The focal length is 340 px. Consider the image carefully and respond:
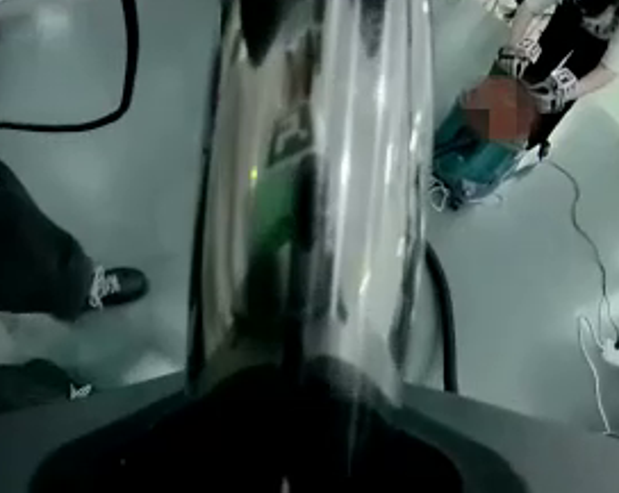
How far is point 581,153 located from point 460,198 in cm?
152.3

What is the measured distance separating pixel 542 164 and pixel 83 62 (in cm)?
247.8

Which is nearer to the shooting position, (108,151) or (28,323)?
(28,323)

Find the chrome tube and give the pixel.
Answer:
(328,92)

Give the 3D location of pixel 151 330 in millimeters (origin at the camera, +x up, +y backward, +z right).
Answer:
(-231, -861, -417)

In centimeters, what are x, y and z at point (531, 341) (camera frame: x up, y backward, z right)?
(-36.8, -117.4, 82.6)

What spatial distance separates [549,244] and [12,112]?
7.868 feet

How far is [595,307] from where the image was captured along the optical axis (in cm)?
135.8

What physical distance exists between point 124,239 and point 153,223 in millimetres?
103

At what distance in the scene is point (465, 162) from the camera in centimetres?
127.2

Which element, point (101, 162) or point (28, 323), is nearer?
point (28, 323)

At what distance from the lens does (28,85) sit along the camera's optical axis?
1103 mm

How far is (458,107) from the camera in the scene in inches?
47.88

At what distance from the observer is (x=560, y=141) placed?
1997 millimetres

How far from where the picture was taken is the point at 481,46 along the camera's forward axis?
2498mm

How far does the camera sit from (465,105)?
1174 millimetres

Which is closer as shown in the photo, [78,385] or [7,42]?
[78,385]

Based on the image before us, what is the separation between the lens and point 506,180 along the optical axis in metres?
1.591
